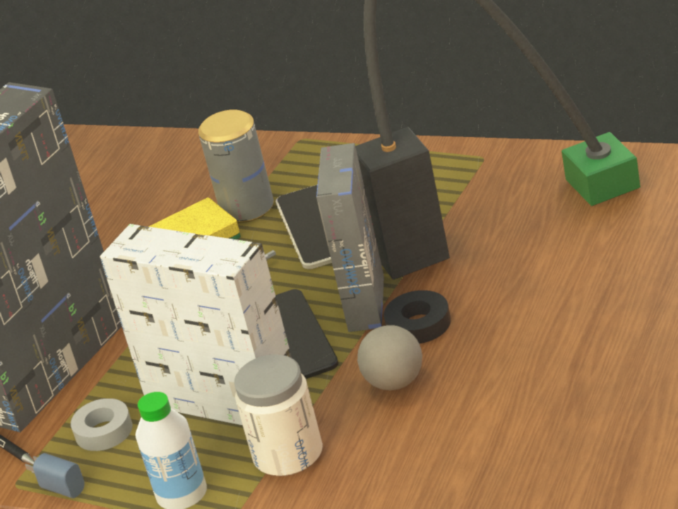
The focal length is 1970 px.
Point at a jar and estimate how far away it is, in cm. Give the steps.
Position in the image: (277, 415)
Edge pixels: (261, 356), (293, 473)
Size in pixels = √((293 − 261)² + (473 − 356)²) = 121 px
True size ≈ 12.0 cm
Depth = focal length × true size ÷ size in pixels = 1970 × 12.0 ÷ 121 = 195.4 cm
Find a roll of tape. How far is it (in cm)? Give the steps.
Position in the image: (104, 433)
Edge pixels: (73, 433), (129, 415)
Size in pixels = √((129 − 73)² + (433 − 415)²) = 59 px
True size ≈ 6.1 cm
Depth = focal length × true size ÷ size in pixels = 1970 × 6.1 ÷ 59 = 203.7 cm
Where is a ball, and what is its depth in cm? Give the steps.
Position in the image: (390, 358)
Edge pixels: (357, 357), (421, 357)
Size in pixels = 421 − 357 = 64 px
True size ≈ 6.6 cm
Depth = focal length × true size ÷ size in pixels = 1970 × 6.6 ÷ 64 = 203.2 cm
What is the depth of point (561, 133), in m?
3.795
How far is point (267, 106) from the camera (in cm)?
409.6
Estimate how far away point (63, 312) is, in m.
2.132
